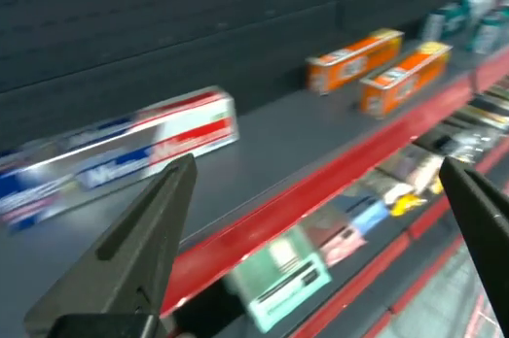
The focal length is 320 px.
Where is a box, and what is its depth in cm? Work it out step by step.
Position in the image: (68, 168)
Endpoints: (98, 123), (124, 186)
Apparent size = sqrt((124 - 98)**2 + (186 - 123)**2) = 68 px
Actual size ~ 6.7 cm
Depth = focal length * actual size / apparent size = 320 * 6.7 / 68 = 31.5 cm
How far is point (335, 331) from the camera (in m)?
1.013
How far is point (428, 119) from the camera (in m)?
0.445
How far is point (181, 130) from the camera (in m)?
0.329
